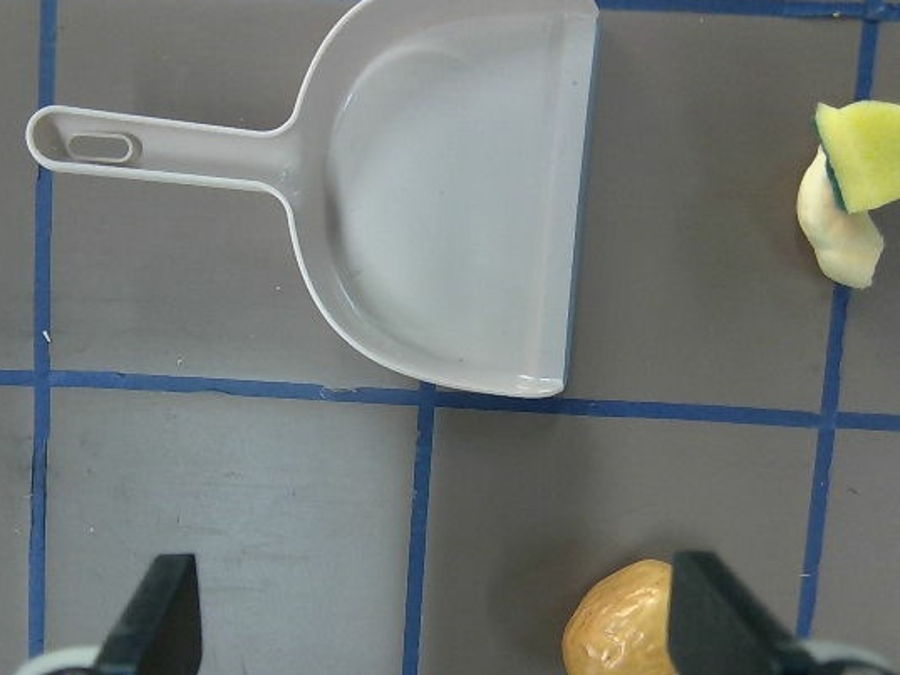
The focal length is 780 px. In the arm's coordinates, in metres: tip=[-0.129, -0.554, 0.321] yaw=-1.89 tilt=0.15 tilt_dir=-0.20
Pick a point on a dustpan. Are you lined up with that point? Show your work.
Dustpan: pixel (456, 206)
Going straight down, the gripper lands at: (419, 419)
Gap right in the picture ≈ 0.023 m
Gap up in the picture ≈ 0.127 m
Picture right, in the arm's axes = (cos(yaw), sin(yaw)) = (cos(-1.89), sin(-1.89)) = (-0.314, -0.949)
Picture up, in the arm's axes = (-sin(yaw), cos(yaw)) = (0.949, -0.314)
Move = gap right · picture right + gap up · picture up = 0.023 · (-0.314, -0.949) + 0.127 · (0.949, -0.314) = (0.113, -0.062) m
Target = tip + move = (-0.129, -0.554) + (0.113, -0.062) = (-0.016, -0.616) m
Length of the move = √(0.113² + (-0.062)²) = 0.129 m
Lined up (within 0.02 m)? 0.129 ≥ 0.02, so no
